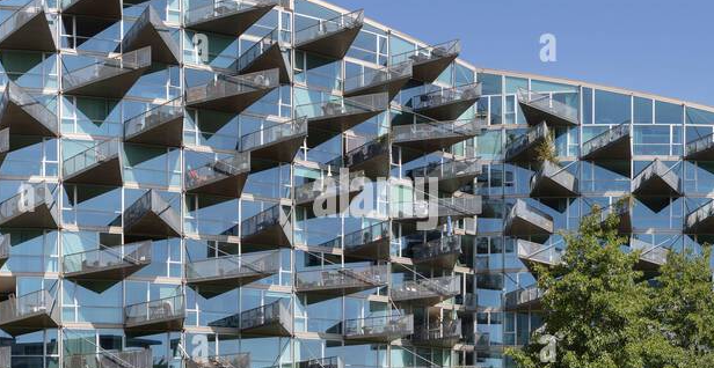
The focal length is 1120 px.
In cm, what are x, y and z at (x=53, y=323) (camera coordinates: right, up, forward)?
(-1244, -574, 4607)

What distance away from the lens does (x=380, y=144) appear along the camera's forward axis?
54.2 metres

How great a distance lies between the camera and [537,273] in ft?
127

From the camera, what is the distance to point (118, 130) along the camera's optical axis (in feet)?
158

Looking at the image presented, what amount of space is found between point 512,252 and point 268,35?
1779 cm

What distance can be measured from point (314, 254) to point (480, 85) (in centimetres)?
1473

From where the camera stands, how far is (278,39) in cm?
5195

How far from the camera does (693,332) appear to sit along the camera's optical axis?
1848 inches

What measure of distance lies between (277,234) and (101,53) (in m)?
10.8

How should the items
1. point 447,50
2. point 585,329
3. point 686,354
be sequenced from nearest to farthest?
1. point 585,329
2. point 686,354
3. point 447,50

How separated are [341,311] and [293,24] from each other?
44.6 ft

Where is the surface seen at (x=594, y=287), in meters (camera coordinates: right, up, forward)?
(6.87, -3.00, 32.33)

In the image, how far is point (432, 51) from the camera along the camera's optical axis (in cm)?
5756

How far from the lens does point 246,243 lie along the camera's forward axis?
165 ft

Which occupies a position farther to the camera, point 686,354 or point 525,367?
point 686,354

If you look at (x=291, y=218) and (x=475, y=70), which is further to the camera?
(x=475, y=70)

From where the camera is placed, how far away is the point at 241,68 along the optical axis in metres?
51.1

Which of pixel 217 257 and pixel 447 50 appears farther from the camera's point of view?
pixel 447 50

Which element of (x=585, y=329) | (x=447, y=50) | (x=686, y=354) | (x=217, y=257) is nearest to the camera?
(x=585, y=329)

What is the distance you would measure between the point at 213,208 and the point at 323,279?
5840 millimetres

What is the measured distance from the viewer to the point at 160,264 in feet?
157

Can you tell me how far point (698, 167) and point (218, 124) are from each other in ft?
84.3

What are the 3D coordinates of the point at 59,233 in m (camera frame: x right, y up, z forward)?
(-12.34, -2.06, 46.83)
